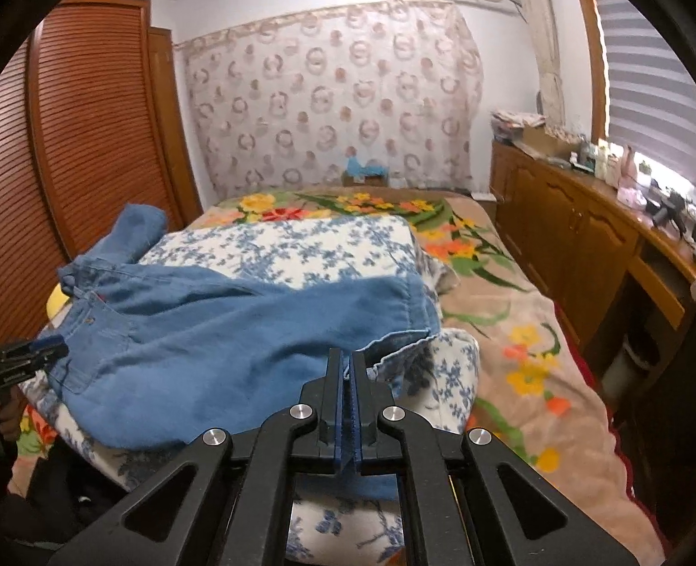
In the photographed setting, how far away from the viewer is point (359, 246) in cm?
41.0

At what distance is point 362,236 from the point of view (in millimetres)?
435

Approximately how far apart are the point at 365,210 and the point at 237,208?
0.682 metres

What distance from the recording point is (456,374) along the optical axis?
1.399 ft

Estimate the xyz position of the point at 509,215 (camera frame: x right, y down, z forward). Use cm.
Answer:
(114.4, -47.7, 169.4)

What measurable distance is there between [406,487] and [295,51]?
89.83 inches

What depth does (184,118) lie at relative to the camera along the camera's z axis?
1760mm

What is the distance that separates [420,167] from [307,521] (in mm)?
2152

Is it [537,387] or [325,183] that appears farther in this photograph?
[325,183]

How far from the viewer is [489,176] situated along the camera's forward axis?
6.314 ft

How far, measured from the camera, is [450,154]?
5.997 ft

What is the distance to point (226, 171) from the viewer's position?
208.1cm

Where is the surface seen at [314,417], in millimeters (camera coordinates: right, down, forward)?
(-10, 38, 73)

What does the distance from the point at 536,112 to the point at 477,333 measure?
7.005 ft

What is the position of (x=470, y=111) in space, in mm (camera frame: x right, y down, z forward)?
(901, -1257, 1618)

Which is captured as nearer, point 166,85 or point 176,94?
point 166,85

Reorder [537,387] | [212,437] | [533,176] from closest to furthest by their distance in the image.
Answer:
[212,437], [537,387], [533,176]

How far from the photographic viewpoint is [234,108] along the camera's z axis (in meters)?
1.751

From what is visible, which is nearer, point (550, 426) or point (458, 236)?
point (550, 426)

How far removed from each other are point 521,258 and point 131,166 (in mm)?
2243

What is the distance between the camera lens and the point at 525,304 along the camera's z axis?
2.060 feet

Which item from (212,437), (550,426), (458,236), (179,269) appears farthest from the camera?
(458,236)

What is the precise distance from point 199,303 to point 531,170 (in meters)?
1.728
